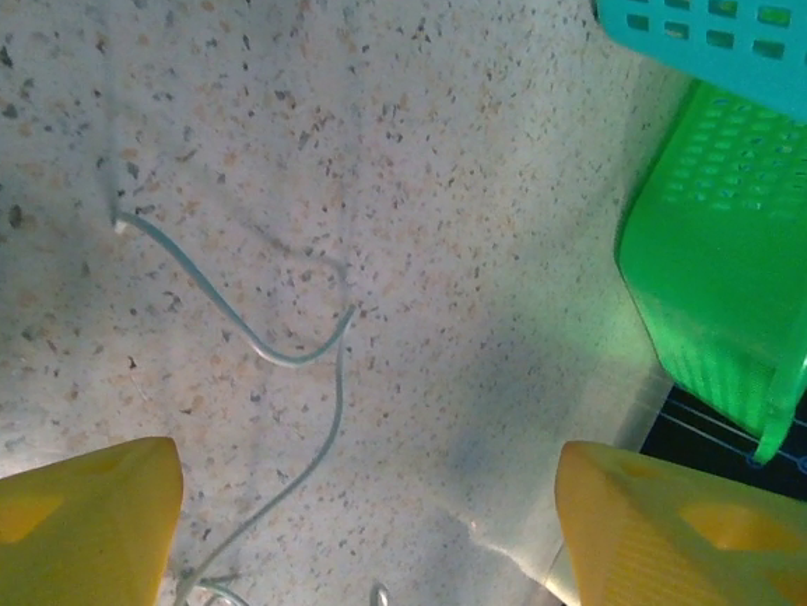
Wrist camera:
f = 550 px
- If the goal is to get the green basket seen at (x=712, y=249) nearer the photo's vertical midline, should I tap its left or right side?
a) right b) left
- a
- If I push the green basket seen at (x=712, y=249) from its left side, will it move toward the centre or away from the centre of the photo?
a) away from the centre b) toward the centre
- a
